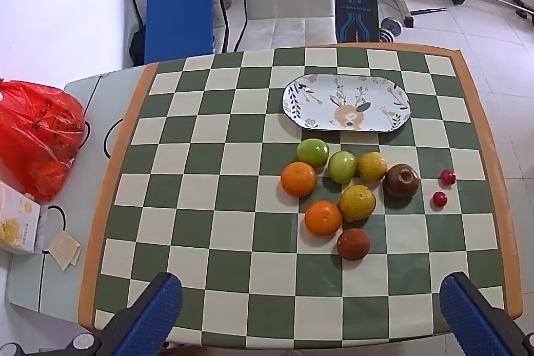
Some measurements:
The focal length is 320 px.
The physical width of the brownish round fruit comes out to 0.06 metres.
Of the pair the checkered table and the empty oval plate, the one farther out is the empty oval plate.
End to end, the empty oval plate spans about 0.29 metres.
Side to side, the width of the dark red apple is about 0.07 metres.
